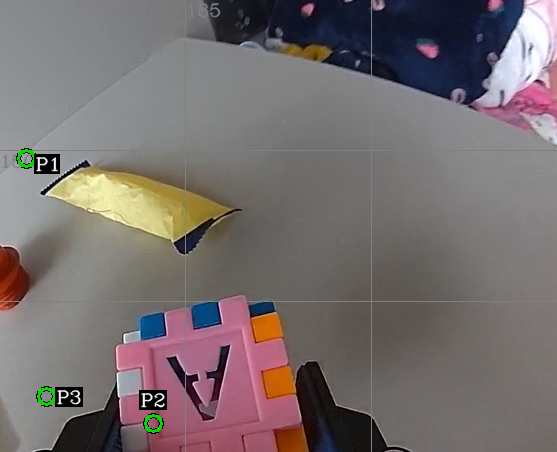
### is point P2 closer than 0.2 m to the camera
yep

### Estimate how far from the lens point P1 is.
0.367 m

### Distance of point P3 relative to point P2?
0.161 m

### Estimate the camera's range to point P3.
0.204 m

